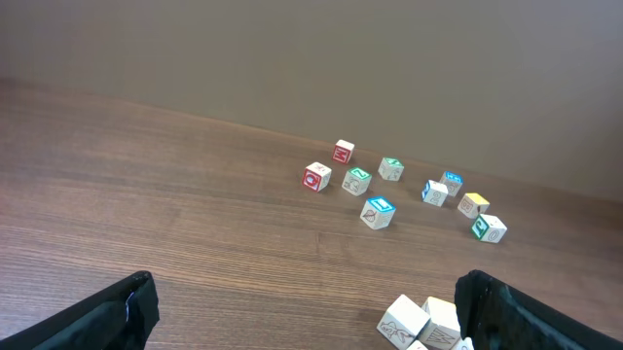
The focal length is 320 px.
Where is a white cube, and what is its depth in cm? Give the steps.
Location: (316, 175)
Edge pixels: (304, 171), (328, 182)
Size in pixels = √((328 - 304)² + (182 - 171)²) = 26 px
Real size ≈ 3.9 cm
Depth = focal length · real size / size in pixels = 320 · 3.9 / 26 = 48.0 cm
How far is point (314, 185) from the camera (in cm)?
46.5
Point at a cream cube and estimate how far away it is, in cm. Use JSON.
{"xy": [390, 168], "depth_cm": 54.9}
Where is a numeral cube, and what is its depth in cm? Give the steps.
Location: (488, 227)
Edge pixels: (483, 240), (495, 216)
Size in pixels = √((495 - 483)² + (240 - 216)²) = 27 px
Real size ≈ 4.1 cm
Depth = focal length · real size / size in pixels = 320 · 4.1 / 27 = 48.6 cm
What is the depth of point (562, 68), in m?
0.589
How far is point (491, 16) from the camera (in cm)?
53.7
